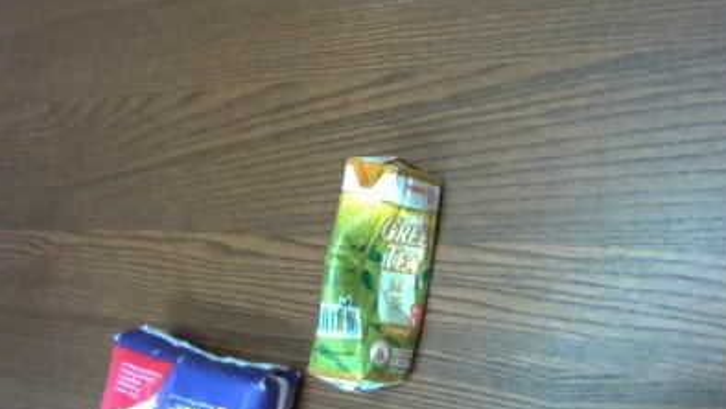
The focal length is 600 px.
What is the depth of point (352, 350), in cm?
33.8
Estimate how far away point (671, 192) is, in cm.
34.1
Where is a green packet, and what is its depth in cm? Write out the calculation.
Position in the image: (376, 280)
Endpoints: (359, 389), (394, 158)
Apparent span = sqrt((394 - 359)^2 + (389 - 158)^2) = 234 px
Physical span: about 13.4 cm
Depth = focal length * physical span / apparent span = 600 * 13.4 / 234 = 34.4 cm
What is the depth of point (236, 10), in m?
0.491
